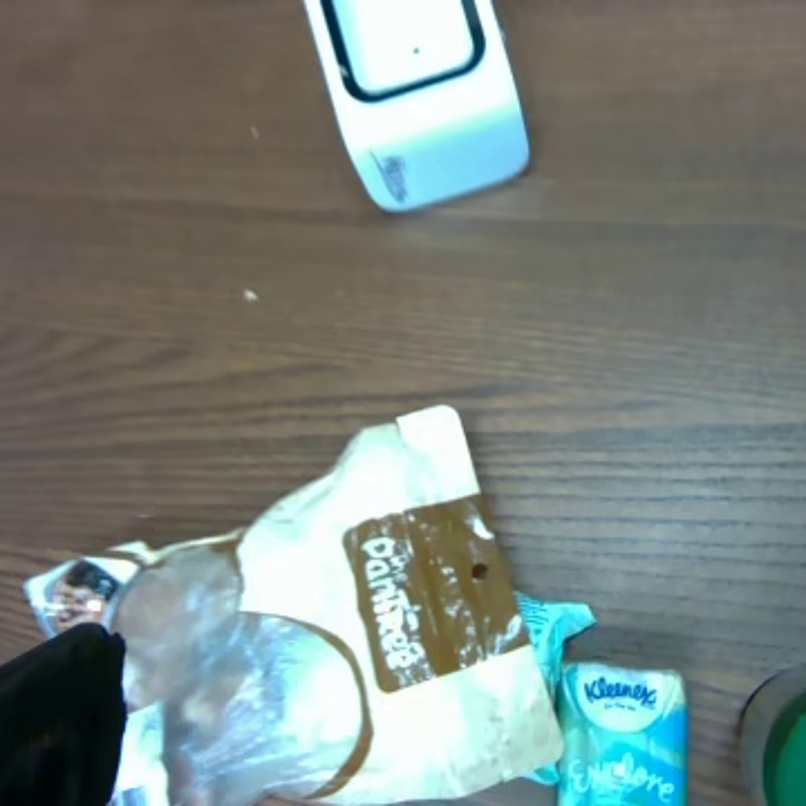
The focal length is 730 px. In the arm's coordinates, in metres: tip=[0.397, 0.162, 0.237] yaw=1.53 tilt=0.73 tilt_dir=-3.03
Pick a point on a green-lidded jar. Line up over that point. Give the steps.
Green-lidded jar: at (804, 760)
Where the gripper would land: (576, 633)
Offset right in the picture ≈ 0.074 m
Offset up in the picture ≈ -0.037 m
Picture right, in the arm's axes = (cos(yaw), sin(yaw)) = (cos(1.53), sin(1.53)) = (0.041, 0.999)
Picture up, in the arm's axes = (-sin(yaw), cos(yaw)) = (-0.999, 0.041)
Move = offset right · picture right + offset up · picture up = 0.074 · (0.041, 0.999) + (-0.037) · (-0.999, 0.041) = (0.040, 0.072) m
Target = tip + move = (0.397, 0.162) + (0.040, 0.072) = (0.437, 0.234) m
Distance to move = √(0.040² + 0.072²) = 0.082 m
Lined up before the move (within 0.02 m)? 0.082 ≥ 0.02, so no
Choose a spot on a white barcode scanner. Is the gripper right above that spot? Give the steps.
White barcode scanner: at (410, 52)
Where the gripper would land: (576, 633)
Offset right in the picture ≈ -0.074 m
Offset up in the picture ≈ 0.267 m
Picture right, in the arm's axes = (cos(yaw), sin(yaw)) = (cos(1.53), sin(1.53)) = (0.041, 0.999)
Picture up, in the arm's axes = (-sin(yaw), cos(yaw)) = (-0.999, 0.041)
Move = offset right · picture right + offset up · picture up = -0.074 · (0.041, 0.999) + 0.267 · (-0.999, 0.041) = (-0.270, -0.063) m
Target = tip + move = (0.397, 0.162) + (-0.270, -0.063) = (0.127, 0.099) m
Distance to move = √((-0.270)² + (-0.063)²) = 0.277 m
Lined up (within 0.02 m)? 0.277 ≥ 0.02, so no
